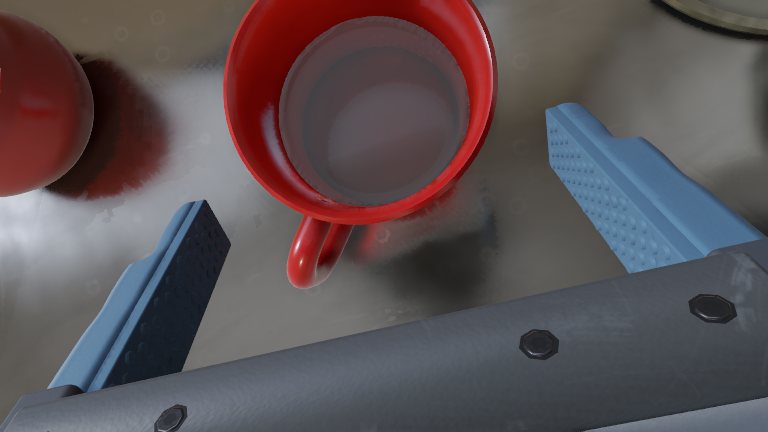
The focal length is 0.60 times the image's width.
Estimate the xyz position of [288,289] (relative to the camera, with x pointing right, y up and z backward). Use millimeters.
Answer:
(-57, -44, -276)

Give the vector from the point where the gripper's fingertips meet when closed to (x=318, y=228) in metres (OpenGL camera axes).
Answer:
(-0.024, -0.016, -0.037)

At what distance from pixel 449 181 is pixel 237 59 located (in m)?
0.096

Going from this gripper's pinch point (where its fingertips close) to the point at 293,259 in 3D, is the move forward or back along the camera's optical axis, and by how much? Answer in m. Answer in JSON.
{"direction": "forward", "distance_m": 0.037}

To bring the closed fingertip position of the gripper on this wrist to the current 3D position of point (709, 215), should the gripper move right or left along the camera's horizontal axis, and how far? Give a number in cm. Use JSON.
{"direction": "right", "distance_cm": 6.2}

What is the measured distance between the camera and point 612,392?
0.051 meters

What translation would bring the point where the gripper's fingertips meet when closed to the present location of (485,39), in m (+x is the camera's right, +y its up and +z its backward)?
(0.040, 0.053, -0.018)

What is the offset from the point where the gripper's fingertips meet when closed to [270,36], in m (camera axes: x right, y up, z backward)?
(-0.045, 0.064, -0.042)

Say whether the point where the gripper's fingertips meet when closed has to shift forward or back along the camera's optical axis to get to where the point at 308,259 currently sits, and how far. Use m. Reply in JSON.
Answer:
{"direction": "forward", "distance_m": 0.036}

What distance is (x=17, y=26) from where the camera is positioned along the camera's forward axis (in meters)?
0.242

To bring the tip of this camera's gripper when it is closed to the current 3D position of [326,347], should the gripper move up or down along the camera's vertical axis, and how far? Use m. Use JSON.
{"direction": "down", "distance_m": 0.030}

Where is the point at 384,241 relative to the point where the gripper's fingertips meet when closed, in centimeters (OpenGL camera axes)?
(0.3, -2.6, -11.8)

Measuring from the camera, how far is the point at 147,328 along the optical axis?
10.9cm

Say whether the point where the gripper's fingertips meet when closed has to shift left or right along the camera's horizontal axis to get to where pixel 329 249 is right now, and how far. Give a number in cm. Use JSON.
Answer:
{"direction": "left", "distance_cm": 2.5}

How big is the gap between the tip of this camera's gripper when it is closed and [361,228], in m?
0.121

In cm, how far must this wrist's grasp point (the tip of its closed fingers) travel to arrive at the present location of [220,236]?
5.6

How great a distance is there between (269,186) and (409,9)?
10.0 centimetres

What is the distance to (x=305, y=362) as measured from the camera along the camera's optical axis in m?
0.066

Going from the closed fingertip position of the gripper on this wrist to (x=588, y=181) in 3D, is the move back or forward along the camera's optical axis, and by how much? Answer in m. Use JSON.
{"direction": "back", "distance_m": 0.037}

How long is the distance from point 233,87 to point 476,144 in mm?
97
